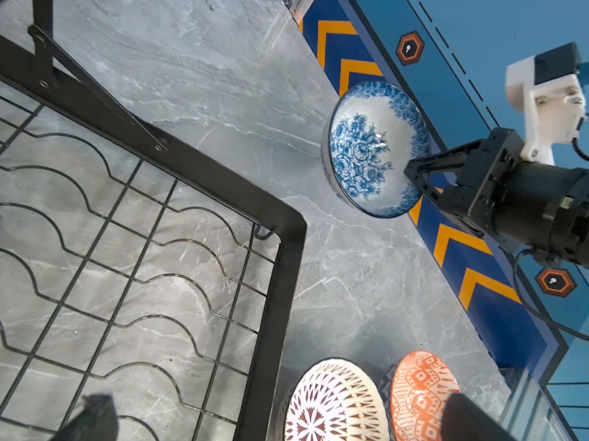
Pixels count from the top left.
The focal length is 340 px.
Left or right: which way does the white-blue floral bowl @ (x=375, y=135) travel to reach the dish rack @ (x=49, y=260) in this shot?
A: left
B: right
A: left
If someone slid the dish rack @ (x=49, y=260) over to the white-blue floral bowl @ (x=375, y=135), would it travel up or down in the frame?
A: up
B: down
A: up
